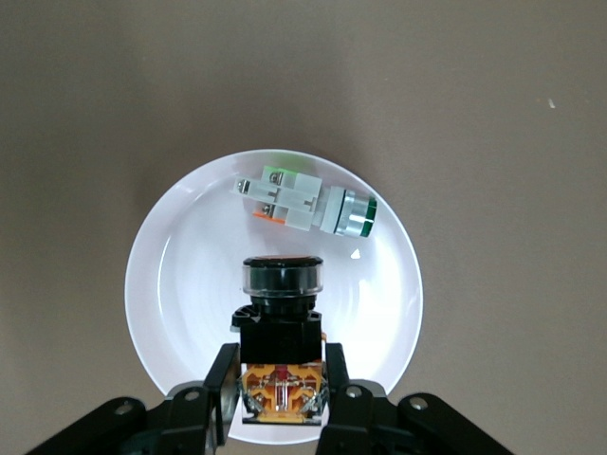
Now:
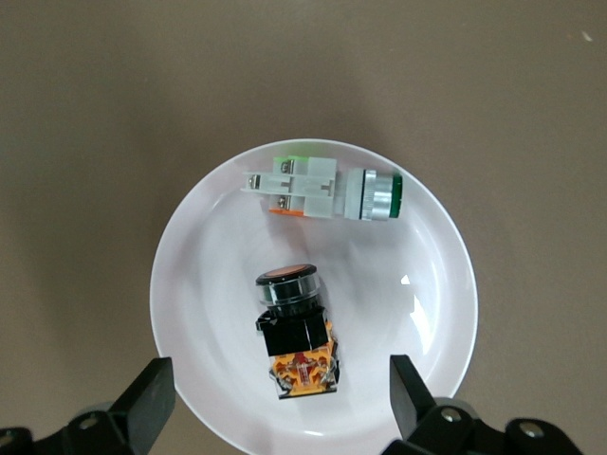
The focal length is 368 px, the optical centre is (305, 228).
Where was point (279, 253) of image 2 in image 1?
[254, 250]
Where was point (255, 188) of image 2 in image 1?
[243, 192]
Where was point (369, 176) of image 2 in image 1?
[348, 199]
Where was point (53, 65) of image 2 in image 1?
[41, 22]
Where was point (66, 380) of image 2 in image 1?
[26, 342]
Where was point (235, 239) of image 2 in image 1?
[214, 231]
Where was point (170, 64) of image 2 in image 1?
[169, 48]
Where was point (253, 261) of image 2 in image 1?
[228, 254]
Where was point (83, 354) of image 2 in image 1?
[47, 320]
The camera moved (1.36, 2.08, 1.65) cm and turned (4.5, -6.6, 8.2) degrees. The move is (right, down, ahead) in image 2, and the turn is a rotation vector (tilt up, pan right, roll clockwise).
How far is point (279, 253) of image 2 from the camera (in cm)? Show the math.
In image 1: (254, 250)
Lens distortion: small
Without the rotation = (254, 250) rotated by (-4.5, 6.6, -8.2) degrees = (302, 283)
Parallax in y = 283 − 253 = 30 px
Pixels from centre = 283 − 228 = 55 px
Depth = (focal length × move down − pixels from centre × move ahead) / parallax = (368 × 2.08 − 55 × 1.65) / 30 = (765.44 − 90.75) / 30 = 674.69 / 30 = 22.5 cm
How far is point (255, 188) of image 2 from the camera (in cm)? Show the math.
In image 1: (243, 192)
Lens distortion: small
Without the rotation = (243, 192) rotated by (-4.5, 6.6, -8.2) degrees = (284, 227)
Parallax in y = 227 − 188 = 39 px
Pixels from centre = 227 − 228 = -1 px
Depth = (focal length × move down − pixels from centre × move ahead) / parallax = (368 × 2.08 − (-1) × 1.65) / 39 = (765.44 − (-1.65)) / 39 = 767.09 / 39 = 19.7 cm
